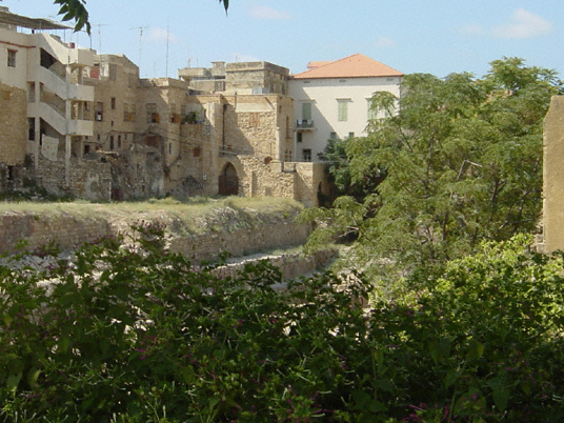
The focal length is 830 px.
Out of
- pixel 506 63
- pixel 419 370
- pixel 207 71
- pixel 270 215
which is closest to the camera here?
pixel 419 370

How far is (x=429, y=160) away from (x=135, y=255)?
14528 millimetres

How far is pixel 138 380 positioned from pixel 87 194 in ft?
107

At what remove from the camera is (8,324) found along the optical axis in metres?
4.01

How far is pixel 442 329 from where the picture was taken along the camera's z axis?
4.19 metres

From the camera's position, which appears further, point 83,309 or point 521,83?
point 521,83

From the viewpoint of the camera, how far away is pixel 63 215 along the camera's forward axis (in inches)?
1063

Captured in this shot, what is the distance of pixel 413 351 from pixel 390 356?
0.80 feet

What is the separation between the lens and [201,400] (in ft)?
11.1

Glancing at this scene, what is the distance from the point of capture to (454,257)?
1562 centimetres

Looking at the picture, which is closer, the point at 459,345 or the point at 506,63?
the point at 459,345

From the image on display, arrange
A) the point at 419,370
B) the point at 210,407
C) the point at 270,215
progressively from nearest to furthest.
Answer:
the point at 210,407 < the point at 419,370 < the point at 270,215

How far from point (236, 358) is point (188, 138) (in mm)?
41681

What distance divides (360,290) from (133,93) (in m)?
39.9

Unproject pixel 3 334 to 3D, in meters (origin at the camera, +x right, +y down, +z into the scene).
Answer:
(-1.35, 0.59, 4.01)

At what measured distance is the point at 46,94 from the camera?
3618cm

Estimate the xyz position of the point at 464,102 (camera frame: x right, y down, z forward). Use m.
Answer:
(4.10, -2.45, 18.73)

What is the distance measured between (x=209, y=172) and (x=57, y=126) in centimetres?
1117

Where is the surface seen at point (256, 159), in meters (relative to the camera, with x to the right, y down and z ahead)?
(-1.40, -2.82, 44.80)

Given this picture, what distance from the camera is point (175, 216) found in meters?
31.4

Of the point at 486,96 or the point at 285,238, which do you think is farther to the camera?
the point at 285,238

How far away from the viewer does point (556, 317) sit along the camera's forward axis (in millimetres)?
5349

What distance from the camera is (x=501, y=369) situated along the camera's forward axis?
3.53 metres
